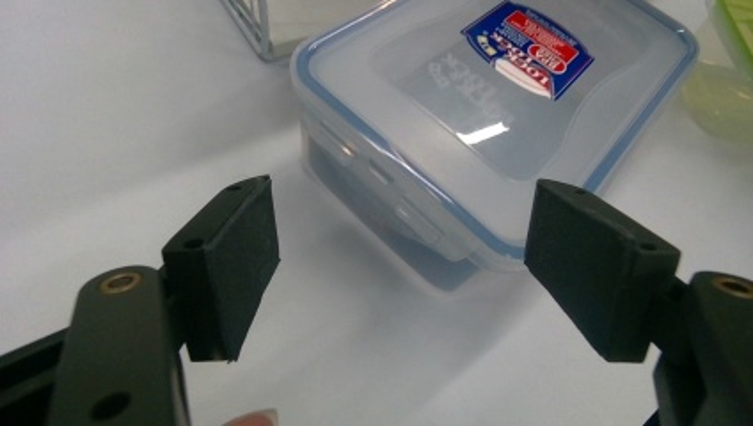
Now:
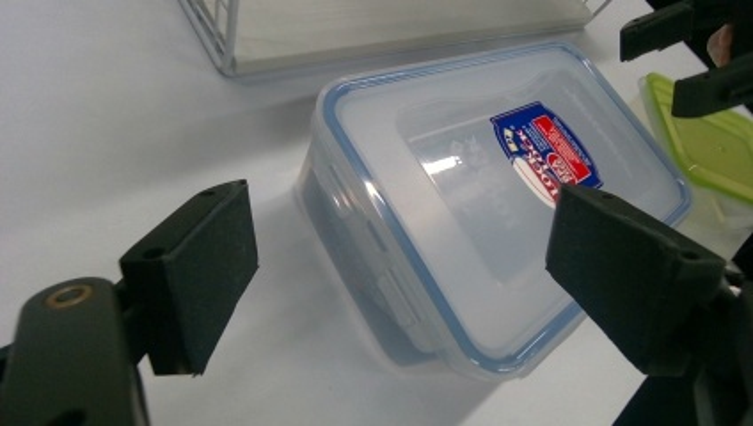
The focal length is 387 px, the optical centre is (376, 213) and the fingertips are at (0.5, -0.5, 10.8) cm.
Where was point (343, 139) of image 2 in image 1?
[325, 94]
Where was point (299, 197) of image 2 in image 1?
[308, 168]
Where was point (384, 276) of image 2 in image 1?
[400, 204]
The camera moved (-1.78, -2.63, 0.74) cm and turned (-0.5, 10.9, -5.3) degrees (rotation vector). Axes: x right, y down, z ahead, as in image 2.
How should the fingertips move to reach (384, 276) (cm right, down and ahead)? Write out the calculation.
Same point in image 1: (400, 204)
Lens distortion: small
Without the rotation = (400, 204) rotated by (0.5, -10.9, 5.3) degrees = (327, 199)
Shift in y = 199 − 276 = -77 px
Pixels from centre = 199 − 213 = -14 px
Depth = (focal length × move down − pixels from centre × move ahead) / shift = (387 × (-2.63) − (-14) × 0.74) / (-77) = (-1017.81 − (-10.36)) / (-77) = -1007.45 / (-77) = 13.1 cm
Right of the camera = (x − centre x) × depth / focal length = (384 − 376) × 13.1 / 387 = 0.3 cm
Down from the camera = (y − centre y) × depth / focal length = (276 − 213) × 13.1 / 387 = 2.1 cm
Offset = (right, down, depth) − fingertips = (0.3, 2.1, 13.1) − (0.5, -0.5, 10.8) = (-0.2, 2.6, 2.3) cm
Between the fingers? no
